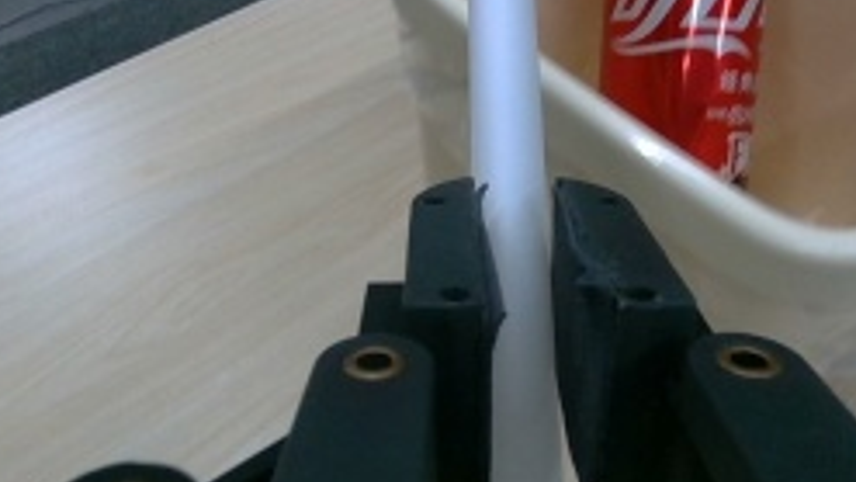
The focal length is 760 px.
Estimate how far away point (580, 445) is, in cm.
8.6
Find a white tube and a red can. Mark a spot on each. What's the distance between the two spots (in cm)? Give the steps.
White tube: at (507, 126), depth ≈ 11.0 cm
Red can: at (684, 22), depth ≈ 24.9 cm
Gap in the image plane ≈ 8.3 cm
Depth gap = 24.9 − 11.0 = 13.9 cm
Straight-line distance = √(gap in the image plane² + depth gap²) = √(8.3² + 13.9²) = 16.2 cm
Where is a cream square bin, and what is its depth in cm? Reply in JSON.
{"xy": [830, 237], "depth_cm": 15.1}
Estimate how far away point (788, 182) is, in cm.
32.5
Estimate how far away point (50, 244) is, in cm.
33.1
